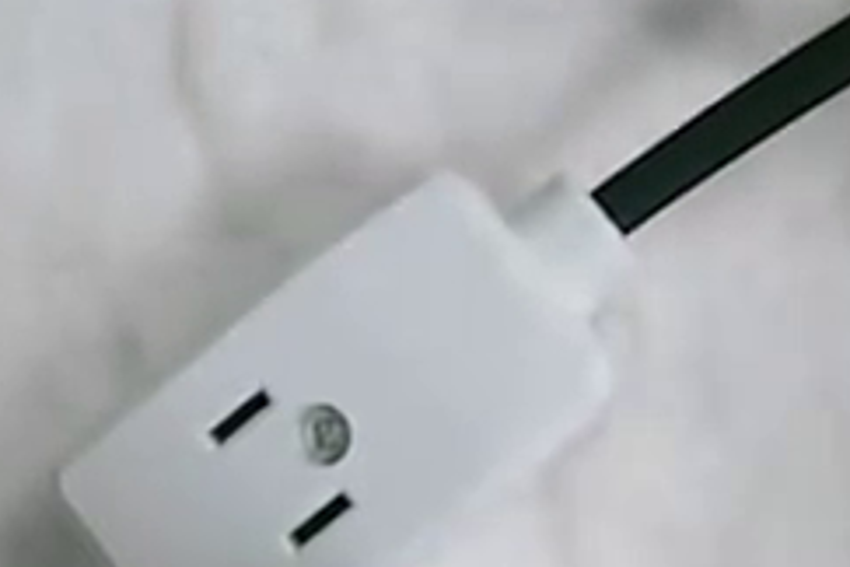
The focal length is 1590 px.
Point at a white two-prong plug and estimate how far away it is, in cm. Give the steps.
Location: (404, 379)
Edge pixels: (278, 292), (461, 518)
Apparent size = sqrt((461 - 278)**2 + (518 - 292)**2) = 291 px
Physical size ~ 2.3 cm
Depth = focal length * physical size / apparent size = 1590 * 2.3 / 291 = 12.6 cm
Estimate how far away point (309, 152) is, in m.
0.145
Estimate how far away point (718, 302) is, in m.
0.142
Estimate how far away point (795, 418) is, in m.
0.142
